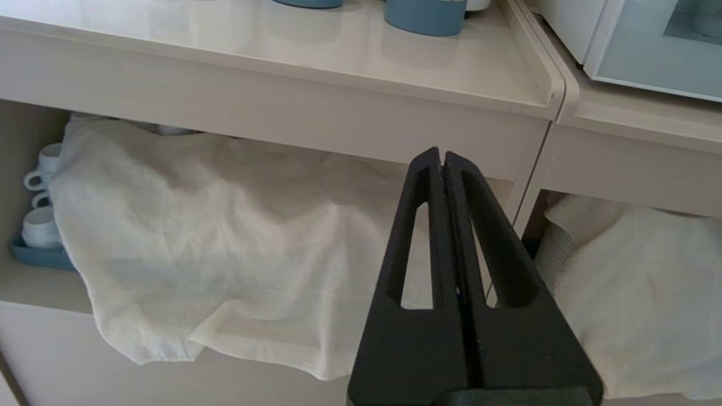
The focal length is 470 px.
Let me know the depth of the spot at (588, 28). 22.7 in.
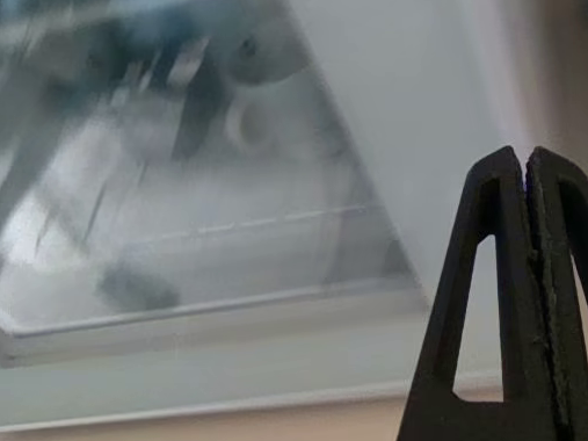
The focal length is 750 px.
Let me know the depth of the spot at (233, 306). 17.9 in.
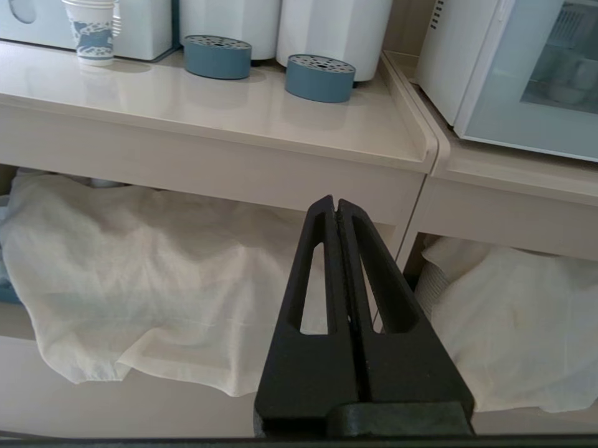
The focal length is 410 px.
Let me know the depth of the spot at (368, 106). 27.5 in.
